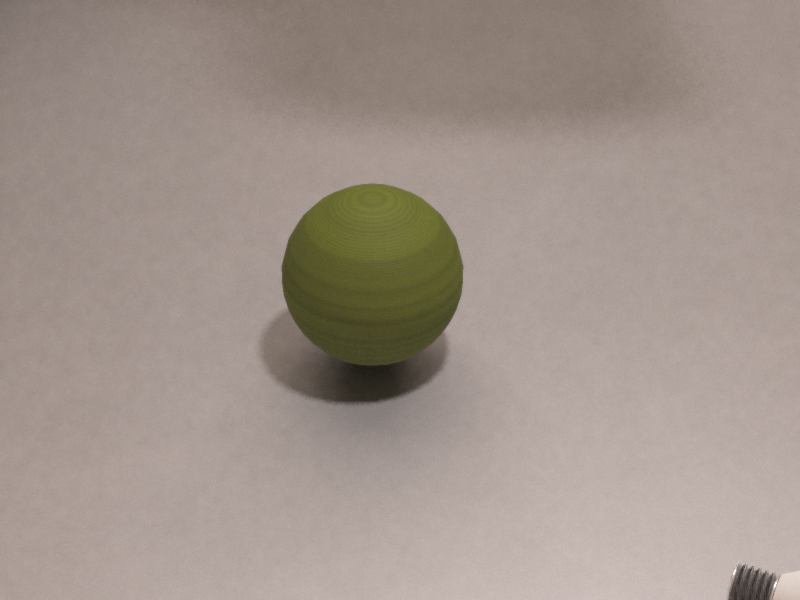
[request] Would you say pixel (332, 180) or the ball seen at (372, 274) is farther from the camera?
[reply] pixel (332, 180)
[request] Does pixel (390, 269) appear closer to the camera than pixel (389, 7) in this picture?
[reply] Yes.
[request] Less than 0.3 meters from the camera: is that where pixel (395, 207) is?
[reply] No.
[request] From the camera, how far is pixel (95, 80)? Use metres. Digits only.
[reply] 0.749
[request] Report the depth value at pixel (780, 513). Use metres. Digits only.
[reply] 0.544
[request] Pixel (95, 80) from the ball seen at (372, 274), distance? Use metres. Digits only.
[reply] 0.232
